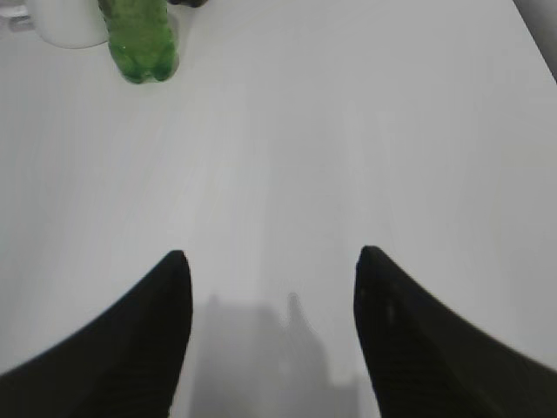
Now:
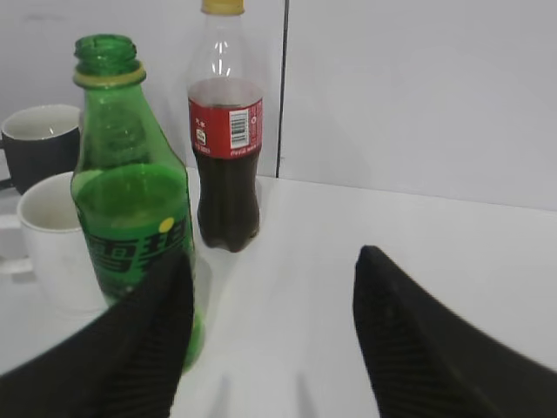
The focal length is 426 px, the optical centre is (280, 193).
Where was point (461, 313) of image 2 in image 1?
[375, 39]
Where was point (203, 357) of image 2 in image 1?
[178, 70]
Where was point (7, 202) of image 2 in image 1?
out of view
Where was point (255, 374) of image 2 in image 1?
[218, 76]
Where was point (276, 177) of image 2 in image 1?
out of view
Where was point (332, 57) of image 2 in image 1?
out of view
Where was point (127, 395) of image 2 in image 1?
on the gripper
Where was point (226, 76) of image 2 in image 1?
out of view
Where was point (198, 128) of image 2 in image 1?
out of view
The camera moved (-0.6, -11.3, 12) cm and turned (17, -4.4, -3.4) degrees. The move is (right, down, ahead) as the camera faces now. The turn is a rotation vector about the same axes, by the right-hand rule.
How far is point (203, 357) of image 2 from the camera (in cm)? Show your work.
Match in image 1: (178, 70)
Lens distortion: small
With the camera's turn undone = (178, 70) rotated by (-17, 4.4, 3.4) degrees = (219, 196)
Shift in y = 196 − 357 = -161 px
Pixels from centre = 196 − 193 = 3 px
Depth = (focal length × move down − pixels from centre × move ahead) / shift = (426 × (-11.3) − 3 × 12) / (-161) = (-4813.8 − 36) / (-161) = -4849.8 / (-161) = 30.1 cm
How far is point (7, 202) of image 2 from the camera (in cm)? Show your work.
Match in image 1: out of view, so can't triangulate
Depth ≈ 49.2 cm
